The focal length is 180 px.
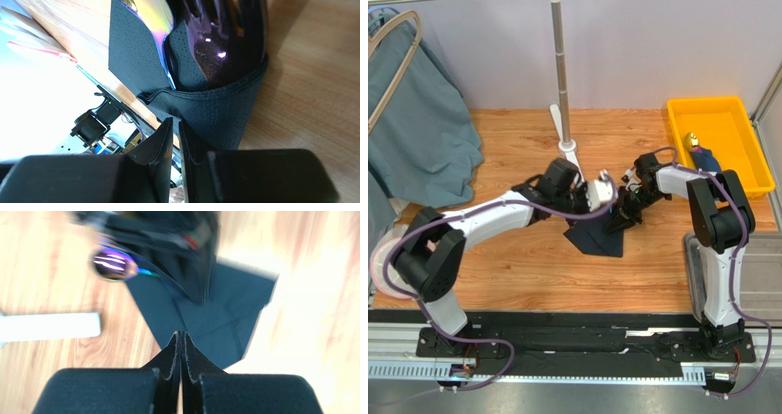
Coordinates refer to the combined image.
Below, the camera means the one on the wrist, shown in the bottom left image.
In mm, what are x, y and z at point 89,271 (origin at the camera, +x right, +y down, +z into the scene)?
(-126, -57, 255)

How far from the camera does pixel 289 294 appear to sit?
0.220 m

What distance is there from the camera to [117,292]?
0.249 meters

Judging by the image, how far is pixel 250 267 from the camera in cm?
22.6

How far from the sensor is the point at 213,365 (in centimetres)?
8.1

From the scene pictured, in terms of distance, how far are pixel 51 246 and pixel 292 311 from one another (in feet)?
1.106

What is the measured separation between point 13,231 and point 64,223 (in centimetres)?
8.1

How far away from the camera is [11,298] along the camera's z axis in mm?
272

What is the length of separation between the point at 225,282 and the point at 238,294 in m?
0.022

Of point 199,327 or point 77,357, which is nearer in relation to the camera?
point 199,327

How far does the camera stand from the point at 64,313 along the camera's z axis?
0.260 metres

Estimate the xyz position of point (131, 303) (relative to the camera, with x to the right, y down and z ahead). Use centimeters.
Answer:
(-6.5, -1.2, 24.7)

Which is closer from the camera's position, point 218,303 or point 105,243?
point 218,303

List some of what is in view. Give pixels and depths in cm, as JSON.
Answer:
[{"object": "purple spoon bowl", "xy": [113, 264], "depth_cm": 24.8}]

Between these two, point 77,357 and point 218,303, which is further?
point 77,357

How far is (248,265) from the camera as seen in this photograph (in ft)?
0.742

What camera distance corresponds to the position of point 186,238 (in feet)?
0.464

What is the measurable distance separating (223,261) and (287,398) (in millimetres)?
218
